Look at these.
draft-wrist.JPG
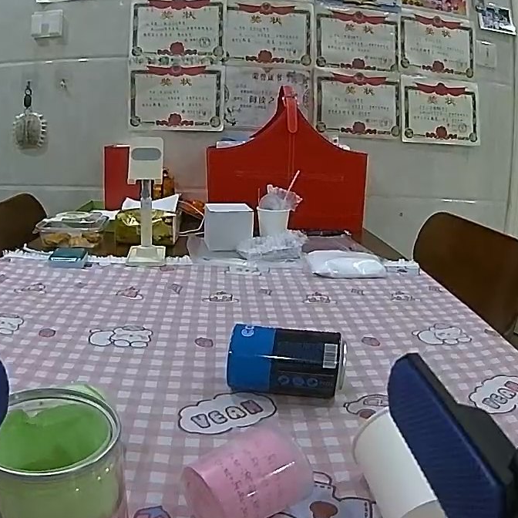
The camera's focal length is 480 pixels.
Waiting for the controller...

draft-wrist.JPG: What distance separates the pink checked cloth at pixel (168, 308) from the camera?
about 68.1 centimeters
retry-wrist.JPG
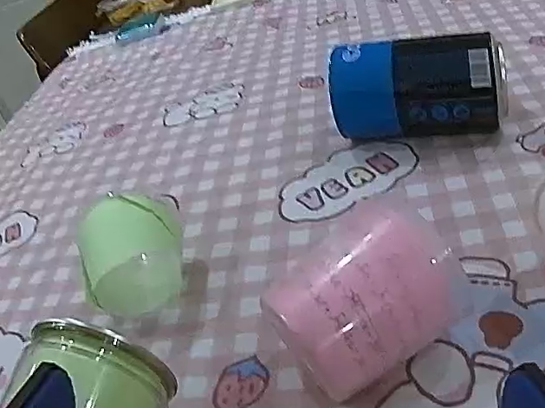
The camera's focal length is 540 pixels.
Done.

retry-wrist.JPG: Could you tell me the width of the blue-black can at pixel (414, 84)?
about 6.4 centimeters
